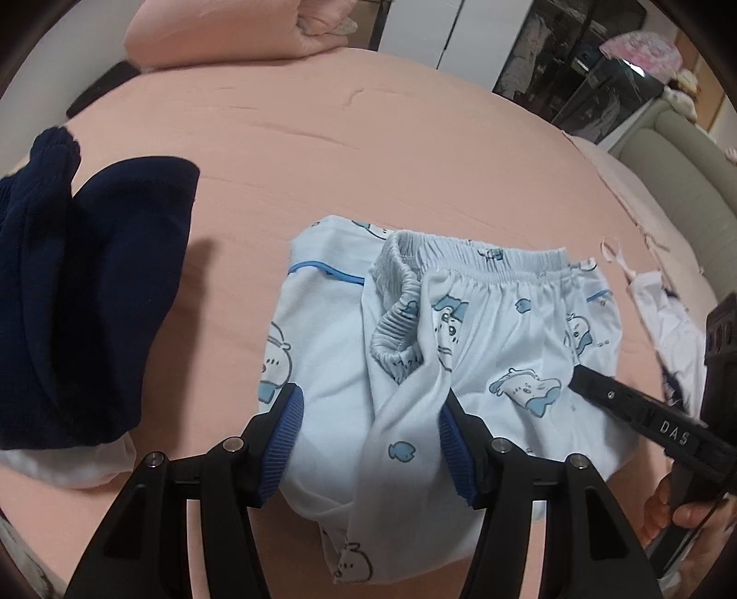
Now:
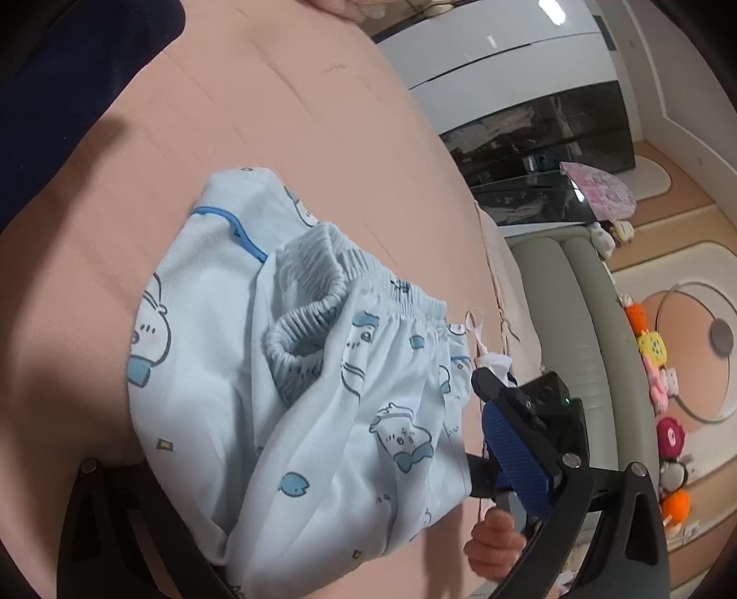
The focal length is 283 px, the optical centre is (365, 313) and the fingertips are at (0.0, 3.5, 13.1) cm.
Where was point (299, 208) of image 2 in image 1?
[372, 230]
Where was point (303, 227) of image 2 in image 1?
[382, 243]
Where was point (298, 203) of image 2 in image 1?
[370, 227]
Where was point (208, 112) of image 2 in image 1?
[265, 201]
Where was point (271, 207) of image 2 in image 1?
[347, 241]
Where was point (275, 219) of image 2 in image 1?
[355, 248]
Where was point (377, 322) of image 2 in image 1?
[455, 302]
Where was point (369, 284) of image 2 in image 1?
[443, 269]
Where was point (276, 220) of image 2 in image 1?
[356, 249]
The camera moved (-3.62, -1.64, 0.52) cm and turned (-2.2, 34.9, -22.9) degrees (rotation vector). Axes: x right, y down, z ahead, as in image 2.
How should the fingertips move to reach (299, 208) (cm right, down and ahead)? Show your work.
Match in image 1: (372, 230)
Lens distortion: small
Without the rotation = (372, 230) rotated by (2.2, -34.9, 22.9) degrees = (227, 177)
Shift in x = 227 − 299 = -72 px
Pixels from centre = 227 − 365 = -138 px
Depth = (focal length × move right − pixels from centre × move ahead) ÷ shift = (283 × (-3.62) − (-138) × 0.52) ÷ (-72) = (-1024.46 − (-71.76)) ÷ (-72) = -952.7 ÷ (-72) = 13.2 cm
Right of the camera ≈ -3.3 cm
Down from the camera ≈ -5.3 cm
From the fingertips = (right, down, depth) − fingertips = (-3.3, -5.3, 13.2) − (0.0, 3.5, 13.1) = (-3.3, -8.8, 0.1) cm
Would the fingertips close on that exact spot? no
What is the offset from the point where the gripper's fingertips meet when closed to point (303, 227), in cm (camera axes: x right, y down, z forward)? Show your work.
Match in image 1: (382, 243)
Lens distortion: small
Without the rotation = (382, 243) rotated by (2.2, -34.9, 22.9) degrees = (232, 197)
Shift in x = 232 − 303 = -71 px
Pixels from centre = 232 − 365 = -133 px
Depth = (focal length × move right − pixels from centre × move ahead) ÷ shift = (283 × (-3.62) − (-133) × 0.52) ÷ (-71) = (-1024.46 − (-69.16)) ÷ (-71) = -955.3 ÷ (-71) = 13.5 cm
Right of the camera ≈ -3.1 cm
Down from the camera ≈ -4.3 cm
From the fingertips = (right, down, depth) − fingertips = (-3.1, -4.3, 13.5) − (0.0, 3.5, 13.1) = (-3.1, -7.8, 0.4) cm
Would the fingertips close on that exact spot? no
